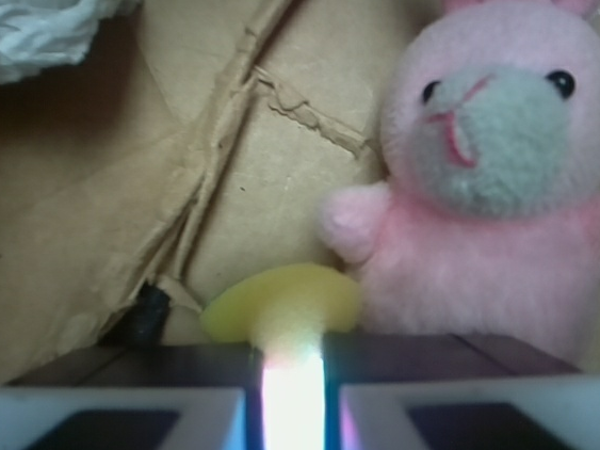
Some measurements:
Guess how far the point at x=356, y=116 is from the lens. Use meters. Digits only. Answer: 0.076
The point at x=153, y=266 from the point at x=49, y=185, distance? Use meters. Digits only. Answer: 0.032
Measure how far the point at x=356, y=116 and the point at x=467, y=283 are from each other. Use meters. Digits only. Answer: 0.040
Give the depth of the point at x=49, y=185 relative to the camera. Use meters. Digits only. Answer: 0.073
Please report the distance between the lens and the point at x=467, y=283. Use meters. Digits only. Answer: 0.062
